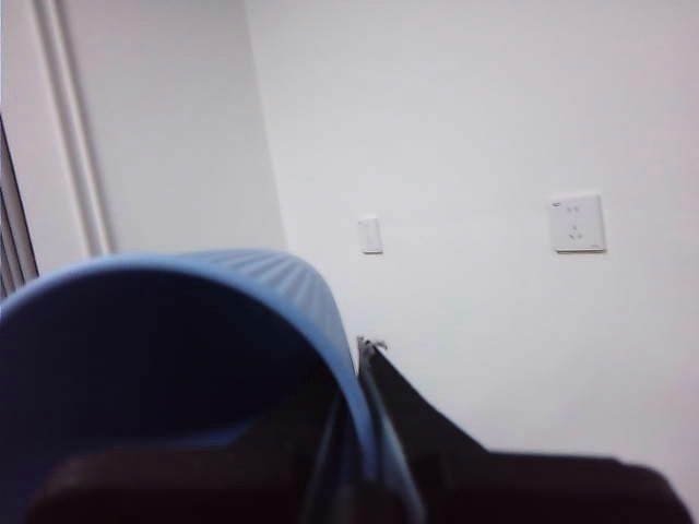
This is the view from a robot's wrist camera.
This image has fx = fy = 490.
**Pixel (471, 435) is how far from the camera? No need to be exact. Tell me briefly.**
Approximately 105 centimeters.

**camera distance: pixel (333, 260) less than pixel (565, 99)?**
no

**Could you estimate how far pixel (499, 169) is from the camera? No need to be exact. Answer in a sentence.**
Its depth is about 92 centimeters.

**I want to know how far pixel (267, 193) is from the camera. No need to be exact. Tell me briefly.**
Somewhere near 140 centimeters.

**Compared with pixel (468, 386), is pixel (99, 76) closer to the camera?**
no

